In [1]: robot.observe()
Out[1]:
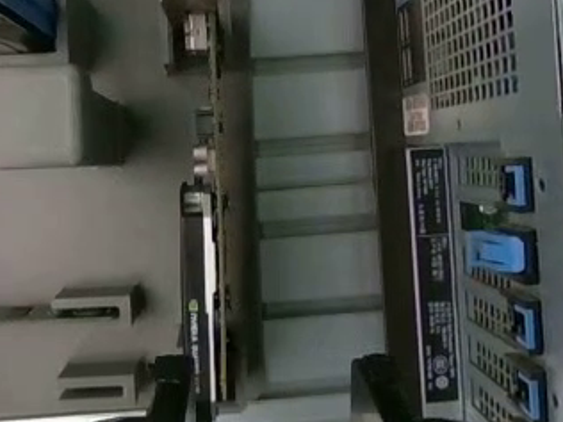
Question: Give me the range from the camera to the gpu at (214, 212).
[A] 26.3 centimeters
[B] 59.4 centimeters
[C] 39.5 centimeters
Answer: [A] 26.3 centimeters

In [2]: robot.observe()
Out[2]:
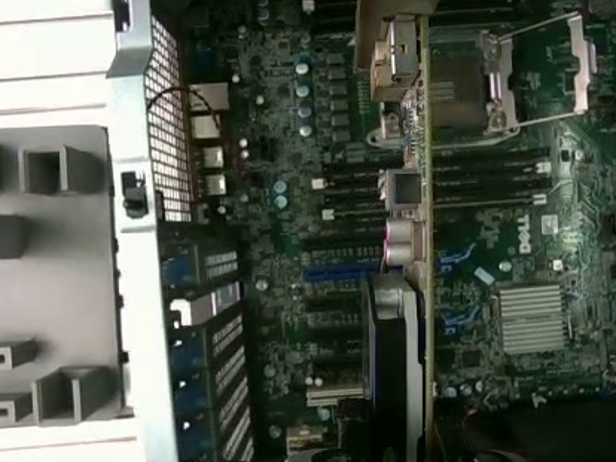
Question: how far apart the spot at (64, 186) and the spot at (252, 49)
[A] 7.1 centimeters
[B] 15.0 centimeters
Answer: [B] 15.0 centimeters

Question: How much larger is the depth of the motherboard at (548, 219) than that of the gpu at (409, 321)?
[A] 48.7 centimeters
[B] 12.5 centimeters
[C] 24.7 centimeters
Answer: [C] 24.7 centimeters

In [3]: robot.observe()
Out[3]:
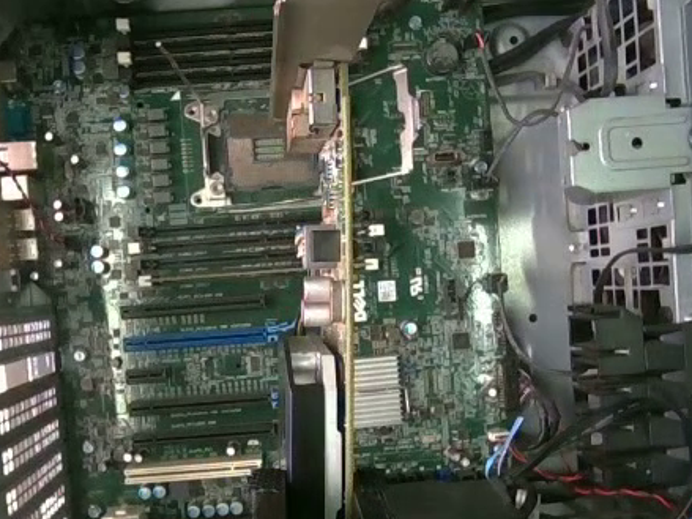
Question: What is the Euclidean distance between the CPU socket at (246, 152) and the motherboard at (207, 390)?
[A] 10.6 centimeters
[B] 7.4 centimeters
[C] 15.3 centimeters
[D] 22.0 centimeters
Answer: [C] 15.3 centimeters

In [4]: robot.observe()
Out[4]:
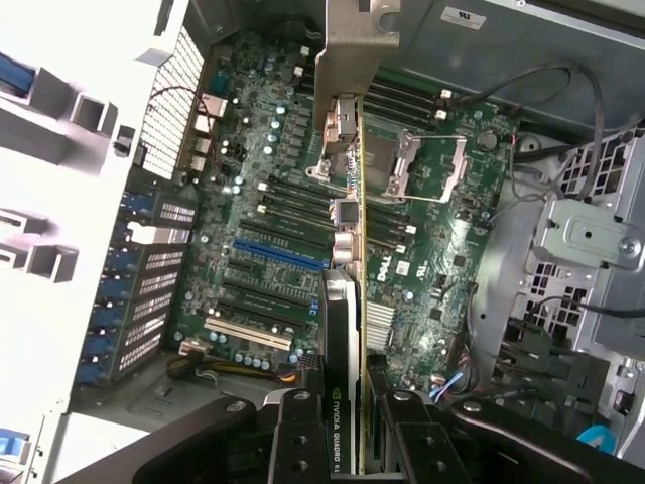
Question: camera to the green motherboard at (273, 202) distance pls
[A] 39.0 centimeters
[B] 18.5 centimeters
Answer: [A] 39.0 centimeters

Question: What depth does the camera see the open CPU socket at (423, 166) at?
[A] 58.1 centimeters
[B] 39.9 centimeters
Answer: [B] 39.9 centimeters

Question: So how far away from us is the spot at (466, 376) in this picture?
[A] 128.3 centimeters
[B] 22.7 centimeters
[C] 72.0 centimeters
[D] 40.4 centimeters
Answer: [D] 40.4 centimeters

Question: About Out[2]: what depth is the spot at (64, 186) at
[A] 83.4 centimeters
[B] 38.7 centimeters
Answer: [B] 38.7 centimeters

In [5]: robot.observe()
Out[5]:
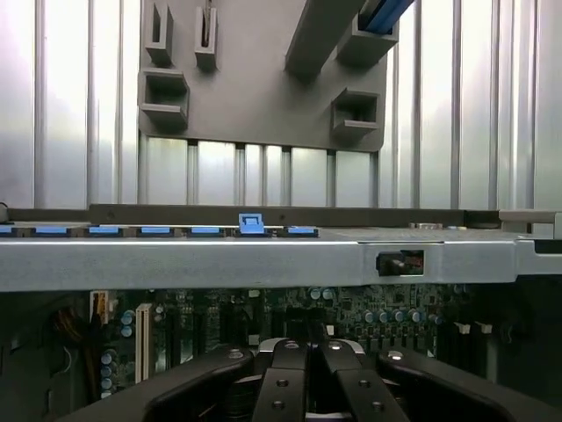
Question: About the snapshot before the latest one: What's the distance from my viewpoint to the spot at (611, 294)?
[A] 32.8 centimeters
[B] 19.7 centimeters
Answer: [A] 32.8 centimeters

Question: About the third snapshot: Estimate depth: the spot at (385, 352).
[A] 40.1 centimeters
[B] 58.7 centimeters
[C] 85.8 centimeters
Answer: [A] 40.1 centimeters

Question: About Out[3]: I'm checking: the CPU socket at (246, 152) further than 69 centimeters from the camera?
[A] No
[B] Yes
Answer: [A] No

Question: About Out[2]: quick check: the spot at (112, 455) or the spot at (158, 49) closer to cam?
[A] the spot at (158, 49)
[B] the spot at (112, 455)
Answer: [A] the spot at (158, 49)

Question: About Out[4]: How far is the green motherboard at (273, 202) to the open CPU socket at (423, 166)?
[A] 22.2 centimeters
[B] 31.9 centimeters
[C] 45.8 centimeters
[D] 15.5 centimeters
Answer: [D] 15.5 centimeters

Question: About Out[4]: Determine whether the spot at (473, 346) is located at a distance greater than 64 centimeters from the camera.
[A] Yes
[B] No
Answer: [B] No

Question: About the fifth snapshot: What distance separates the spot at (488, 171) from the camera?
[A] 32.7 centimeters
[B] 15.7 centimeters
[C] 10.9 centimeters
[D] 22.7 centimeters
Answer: [A] 32.7 centimeters

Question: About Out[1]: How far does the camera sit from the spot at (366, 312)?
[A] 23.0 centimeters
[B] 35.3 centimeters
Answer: [B] 35.3 centimeters

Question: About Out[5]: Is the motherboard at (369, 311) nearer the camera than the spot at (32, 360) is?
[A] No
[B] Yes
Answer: [A] No

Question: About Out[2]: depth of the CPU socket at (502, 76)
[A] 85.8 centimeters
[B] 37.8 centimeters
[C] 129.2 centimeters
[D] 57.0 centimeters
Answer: [B] 37.8 centimeters

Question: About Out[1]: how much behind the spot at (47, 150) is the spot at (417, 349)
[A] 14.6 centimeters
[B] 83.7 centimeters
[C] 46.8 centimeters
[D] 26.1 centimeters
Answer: [A] 14.6 centimeters

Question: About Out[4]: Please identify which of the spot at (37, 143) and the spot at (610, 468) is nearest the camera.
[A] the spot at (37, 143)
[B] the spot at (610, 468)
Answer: [B] the spot at (610, 468)

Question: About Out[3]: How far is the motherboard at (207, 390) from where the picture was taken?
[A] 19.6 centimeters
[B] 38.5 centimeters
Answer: [B] 38.5 centimeters

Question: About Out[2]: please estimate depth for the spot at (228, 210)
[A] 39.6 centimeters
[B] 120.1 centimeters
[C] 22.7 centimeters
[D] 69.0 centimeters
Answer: [A] 39.6 centimeters

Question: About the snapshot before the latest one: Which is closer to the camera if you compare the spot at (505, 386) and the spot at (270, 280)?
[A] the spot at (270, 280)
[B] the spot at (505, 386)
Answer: [B] the spot at (505, 386)

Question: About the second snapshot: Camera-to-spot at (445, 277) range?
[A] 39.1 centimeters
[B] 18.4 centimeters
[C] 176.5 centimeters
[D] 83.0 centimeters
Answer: [A] 39.1 centimeters

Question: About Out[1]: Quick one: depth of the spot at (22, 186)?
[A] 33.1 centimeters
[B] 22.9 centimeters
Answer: [A] 33.1 centimeters

